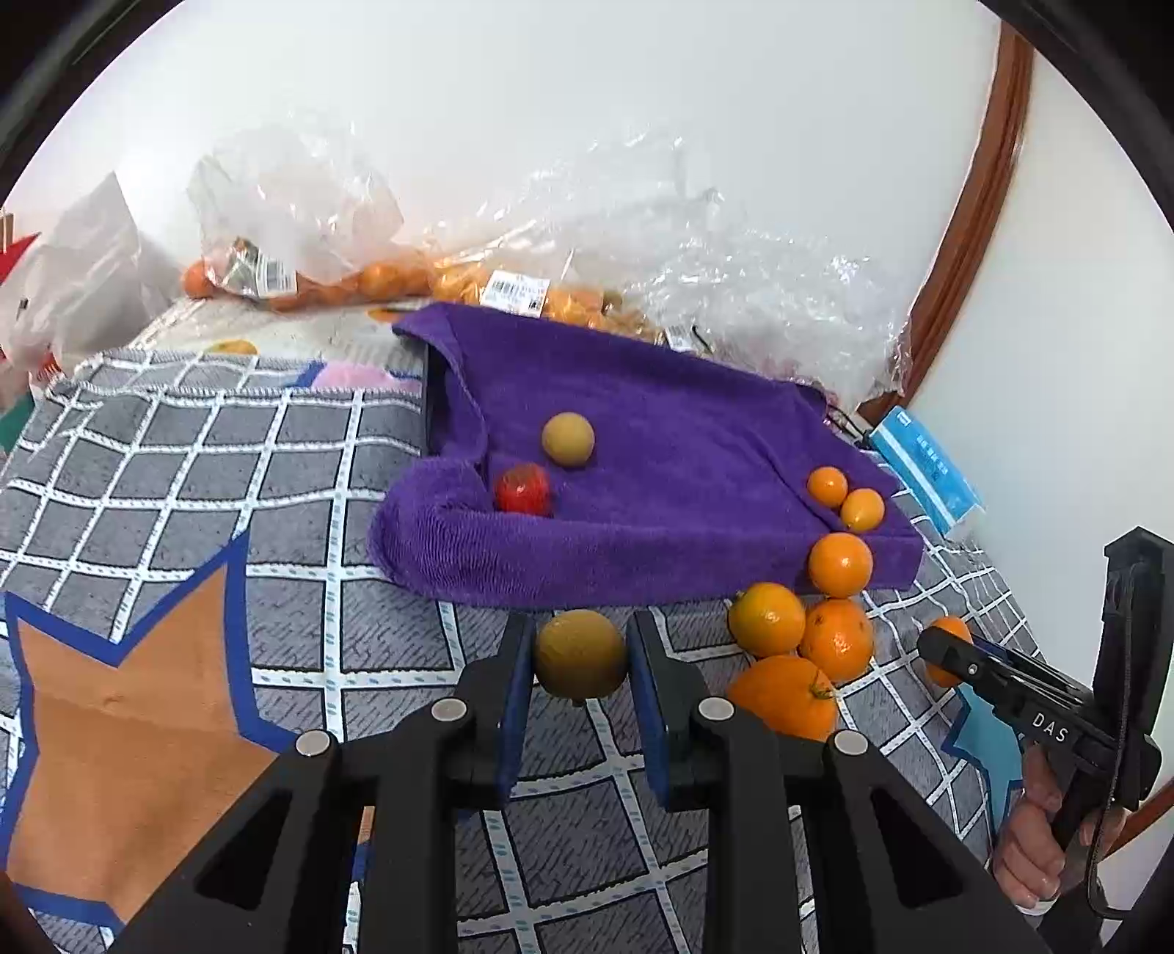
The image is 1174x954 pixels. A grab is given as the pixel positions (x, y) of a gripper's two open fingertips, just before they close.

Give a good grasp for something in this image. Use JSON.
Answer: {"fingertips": [[524, 426], [601, 485]]}

